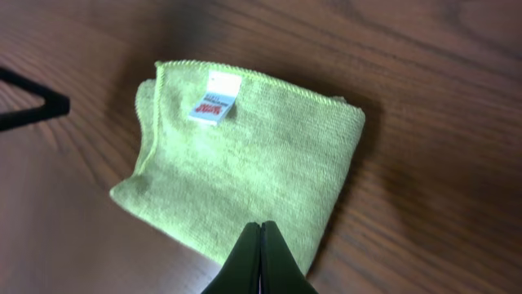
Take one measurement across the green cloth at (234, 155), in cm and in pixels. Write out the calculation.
Physical size ≈ 12.0 cm
Edge pixels: (204, 254), (261, 73)
Apparent size = √((261 - 204)² + (254 - 73)²) = 190 px
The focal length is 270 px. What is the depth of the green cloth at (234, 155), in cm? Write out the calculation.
Distance = focal length × physical size / apparent size = 270 × 12.0 / 190 = 17.1 cm
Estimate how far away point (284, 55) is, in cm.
21.7
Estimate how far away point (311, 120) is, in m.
0.156
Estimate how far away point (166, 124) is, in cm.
19.4
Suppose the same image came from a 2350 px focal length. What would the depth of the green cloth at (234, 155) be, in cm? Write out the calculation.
Distance = focal length × physical size / apparent size = 2350 × 12.0 / 190 = 148.4 cm
